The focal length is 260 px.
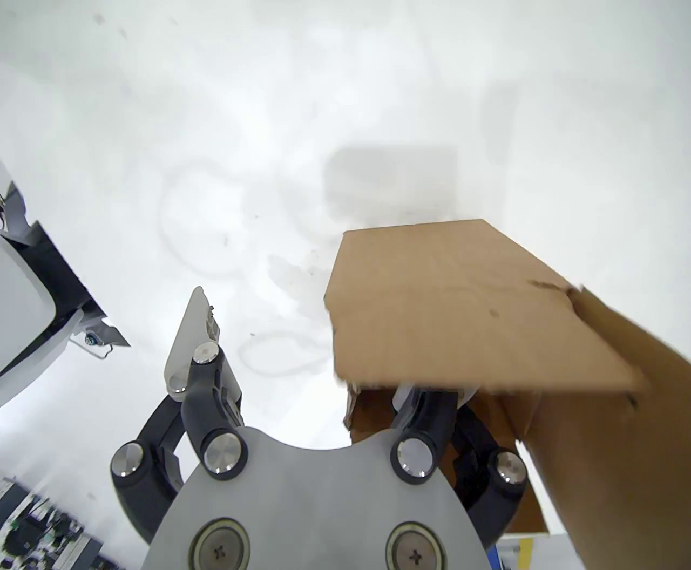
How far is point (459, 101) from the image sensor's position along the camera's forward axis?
11.8cm

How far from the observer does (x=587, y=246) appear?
0.446 ft

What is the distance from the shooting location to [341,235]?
16.2cm

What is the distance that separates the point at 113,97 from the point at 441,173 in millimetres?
197

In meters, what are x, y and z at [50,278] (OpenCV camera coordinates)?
(-0.573, -0.005, 0.515)

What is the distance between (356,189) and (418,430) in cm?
12.3

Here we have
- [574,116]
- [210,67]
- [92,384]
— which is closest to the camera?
[574,116]

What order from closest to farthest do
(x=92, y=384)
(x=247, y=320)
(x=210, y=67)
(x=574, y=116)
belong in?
(x=574, y=116) < (x=210, y=67) < (x=247, y=320) < (x=92, y=384)

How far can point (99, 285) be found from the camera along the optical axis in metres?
0.22

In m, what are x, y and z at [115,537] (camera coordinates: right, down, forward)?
(-3.079, 3.771, 3.450)

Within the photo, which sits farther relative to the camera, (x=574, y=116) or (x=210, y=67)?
(x=210, y=67)

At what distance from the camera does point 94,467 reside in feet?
8.00

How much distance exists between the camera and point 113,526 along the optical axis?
127.49 inches

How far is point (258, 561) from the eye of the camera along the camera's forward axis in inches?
1.70

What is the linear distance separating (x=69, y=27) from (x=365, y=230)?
8.27 inches

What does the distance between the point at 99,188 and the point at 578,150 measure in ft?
0.96

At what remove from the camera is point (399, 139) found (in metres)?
0.13

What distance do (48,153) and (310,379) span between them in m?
0.26

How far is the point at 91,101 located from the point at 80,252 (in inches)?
4.78

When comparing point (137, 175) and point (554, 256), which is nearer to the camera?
point (554, 256)

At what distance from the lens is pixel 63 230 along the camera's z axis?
20.2 cm

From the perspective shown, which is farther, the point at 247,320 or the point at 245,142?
the point at 247,320

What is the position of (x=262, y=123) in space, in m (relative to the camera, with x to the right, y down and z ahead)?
(-0.036, -0.086, 0.140)
